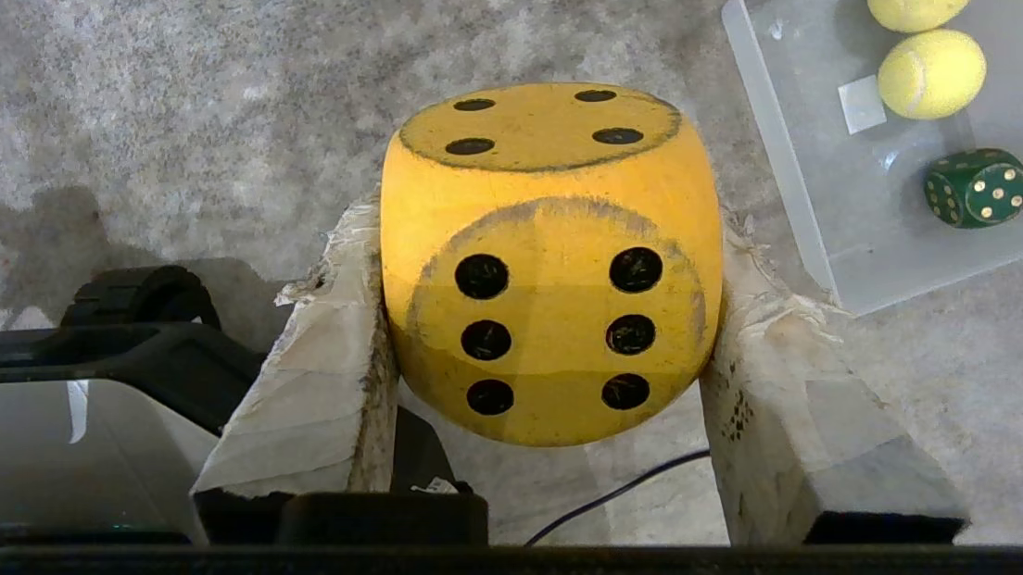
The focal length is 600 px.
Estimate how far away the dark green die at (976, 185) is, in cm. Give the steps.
Physical size ≈ 6.2 cm
Endpoints: (970, 151), (985, 227)
Apparent size = sqrt((985 - 970)^2 + (227 - 151)^2) = 77 px
Distance from the camera = focal length * physical size / apparent size = 600 * 6.2 / 77 = 48.3 cm
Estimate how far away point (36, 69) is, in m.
0.526
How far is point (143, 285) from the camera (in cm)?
47.6
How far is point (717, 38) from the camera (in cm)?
48.2
